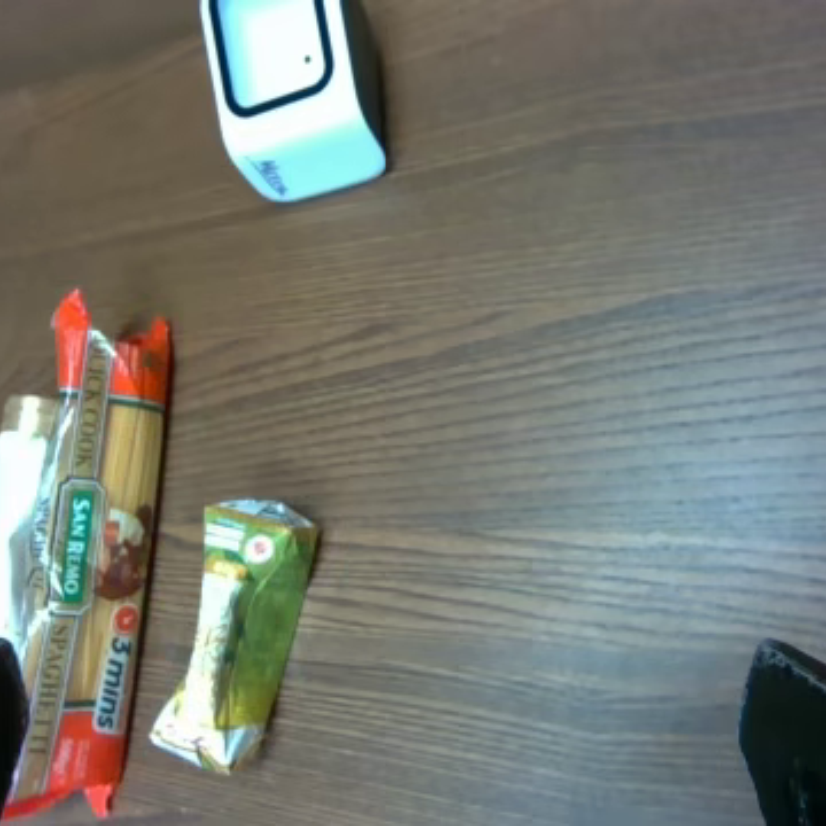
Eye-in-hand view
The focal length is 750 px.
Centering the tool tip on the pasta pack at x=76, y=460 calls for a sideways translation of 18.3 centimeters to the left.
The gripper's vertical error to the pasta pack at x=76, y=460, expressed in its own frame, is 14.1 centimeters down.
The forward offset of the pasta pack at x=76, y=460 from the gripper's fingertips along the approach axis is 32.0 centimeters.
